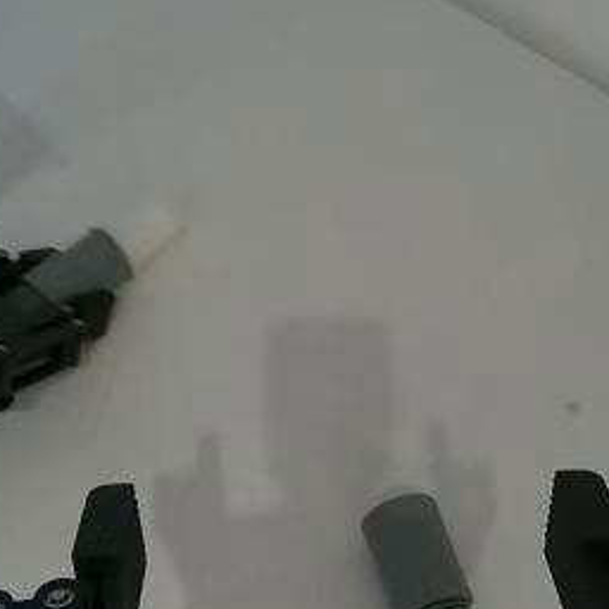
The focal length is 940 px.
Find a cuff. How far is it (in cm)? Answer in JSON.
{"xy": [403, 543], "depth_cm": 33.4}
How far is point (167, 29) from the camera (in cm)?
47.5
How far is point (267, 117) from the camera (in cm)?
44.4
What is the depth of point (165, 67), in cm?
46.2
